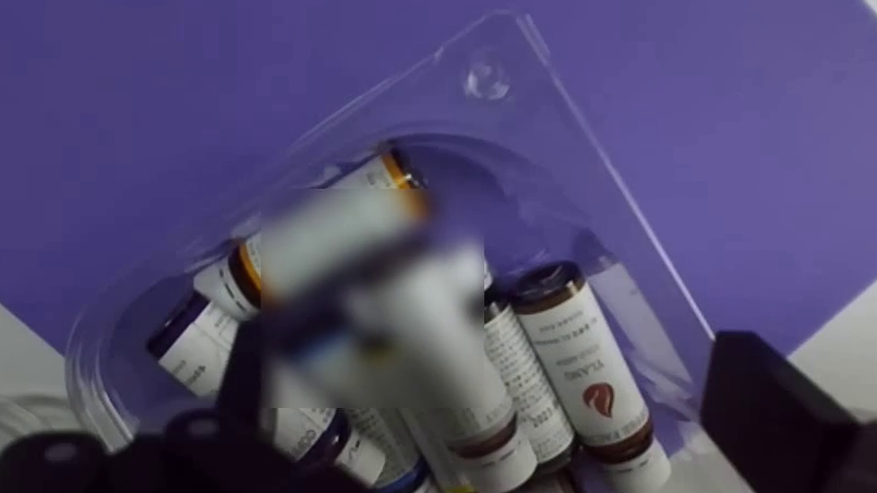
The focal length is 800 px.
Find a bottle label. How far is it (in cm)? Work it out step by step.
Position in the image: (566, 328)
Endpoints: (553, 385), (621, 353)
Span in pixels = √((621 − 553)² + (385 − 353)²) = 75 px
Actual span ≈ 2.4 cm
Distance = focal length × actual span ÷ span in pixels = 800 × 2.4 ÷ 75 = 25.6 cm
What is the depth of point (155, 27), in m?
0.25
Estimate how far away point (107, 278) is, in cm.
27.4
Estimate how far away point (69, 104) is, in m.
0.26
